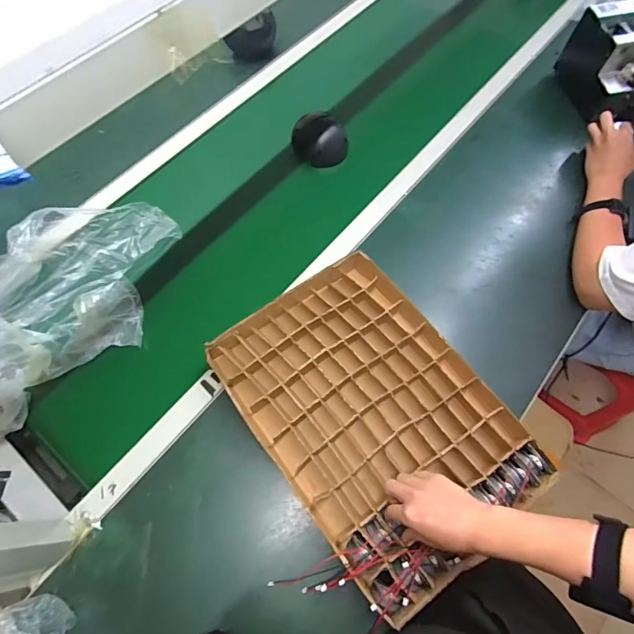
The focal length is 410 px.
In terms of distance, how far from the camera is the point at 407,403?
2.029ft

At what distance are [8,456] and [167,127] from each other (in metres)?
0.806

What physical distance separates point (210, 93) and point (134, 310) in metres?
0.644

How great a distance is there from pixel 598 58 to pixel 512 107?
18.0 centimetres

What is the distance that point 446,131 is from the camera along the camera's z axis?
3.030ft

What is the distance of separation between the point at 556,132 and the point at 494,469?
794 millimetres

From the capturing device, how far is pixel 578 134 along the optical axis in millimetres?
917

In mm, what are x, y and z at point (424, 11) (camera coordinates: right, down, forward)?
(383, -1083, 1454)

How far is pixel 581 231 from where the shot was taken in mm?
766

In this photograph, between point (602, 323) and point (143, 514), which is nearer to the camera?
point (143, 514)

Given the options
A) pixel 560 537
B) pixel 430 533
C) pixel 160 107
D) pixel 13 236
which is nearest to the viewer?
pixel 560 537

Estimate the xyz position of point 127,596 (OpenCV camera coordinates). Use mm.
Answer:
(-253, 373, 550)

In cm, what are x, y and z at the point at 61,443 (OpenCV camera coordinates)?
(-43.5, 21.6, 70.3)

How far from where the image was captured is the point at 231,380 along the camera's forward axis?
0.643 meters

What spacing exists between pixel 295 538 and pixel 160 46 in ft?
1.918

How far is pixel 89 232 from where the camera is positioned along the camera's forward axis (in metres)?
0.805

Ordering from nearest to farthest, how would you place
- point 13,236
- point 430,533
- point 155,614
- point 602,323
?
point 430,533
point 155,614
point 13,236
point 602,323

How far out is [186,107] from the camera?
1.044 meters

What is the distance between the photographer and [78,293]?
757 mm

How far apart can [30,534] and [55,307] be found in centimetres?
38.5

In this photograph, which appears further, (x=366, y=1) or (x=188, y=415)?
(x=366, y=1)

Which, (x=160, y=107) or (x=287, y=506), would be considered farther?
(x=160, y=107)

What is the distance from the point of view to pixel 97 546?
0.580 metres
